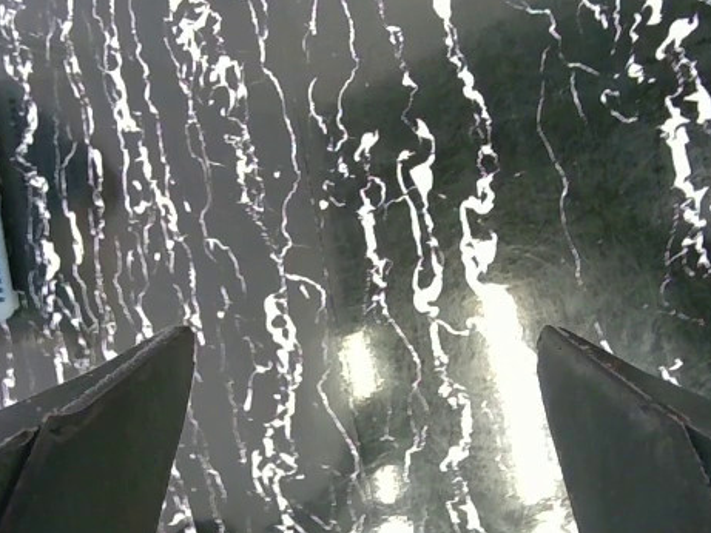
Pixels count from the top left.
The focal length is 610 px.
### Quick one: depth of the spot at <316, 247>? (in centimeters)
43.1

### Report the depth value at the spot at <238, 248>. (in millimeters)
475

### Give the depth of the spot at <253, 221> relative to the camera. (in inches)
18.3

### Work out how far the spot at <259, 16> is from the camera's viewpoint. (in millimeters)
448

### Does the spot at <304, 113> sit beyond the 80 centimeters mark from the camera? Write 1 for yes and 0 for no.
0

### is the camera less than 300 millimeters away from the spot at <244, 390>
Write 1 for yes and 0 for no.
0

